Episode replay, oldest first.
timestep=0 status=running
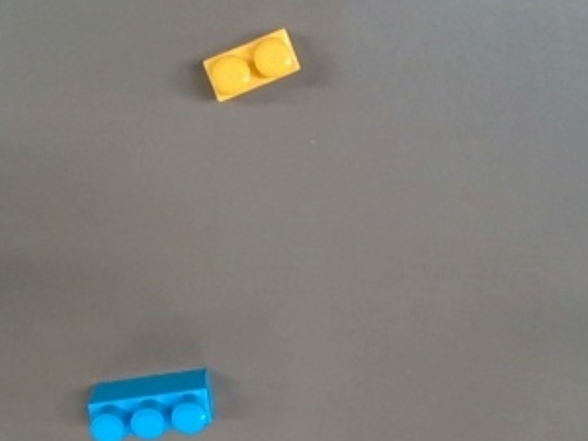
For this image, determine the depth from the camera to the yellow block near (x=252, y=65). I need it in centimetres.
52.8 cm

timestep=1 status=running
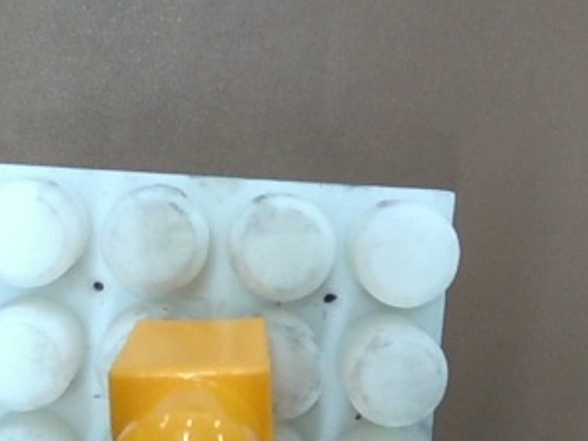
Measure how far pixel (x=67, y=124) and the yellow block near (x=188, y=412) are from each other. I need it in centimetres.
10.4 cm

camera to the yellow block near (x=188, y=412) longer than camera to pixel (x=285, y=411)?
No

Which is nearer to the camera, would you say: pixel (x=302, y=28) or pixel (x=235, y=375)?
Pixel (x=235, y=375)

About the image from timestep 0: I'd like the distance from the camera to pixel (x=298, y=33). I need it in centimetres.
56.5 cm

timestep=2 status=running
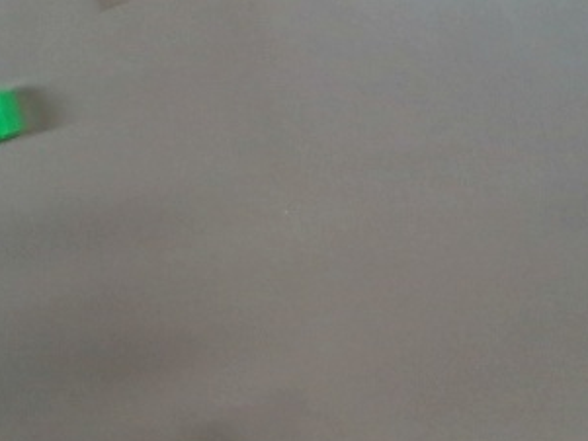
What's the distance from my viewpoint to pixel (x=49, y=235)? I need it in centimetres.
55.0 cm

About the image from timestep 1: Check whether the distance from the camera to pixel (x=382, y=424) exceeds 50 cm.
No

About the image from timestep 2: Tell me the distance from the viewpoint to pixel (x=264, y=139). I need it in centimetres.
54.1 cm

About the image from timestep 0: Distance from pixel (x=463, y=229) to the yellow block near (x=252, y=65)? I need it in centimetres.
21.9 cm

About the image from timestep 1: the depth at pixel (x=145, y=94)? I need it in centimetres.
20.5 cm

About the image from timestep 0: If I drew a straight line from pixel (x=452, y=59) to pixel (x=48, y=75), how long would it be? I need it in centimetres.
30.4 cm

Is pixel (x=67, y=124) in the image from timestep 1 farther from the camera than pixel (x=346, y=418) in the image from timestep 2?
No

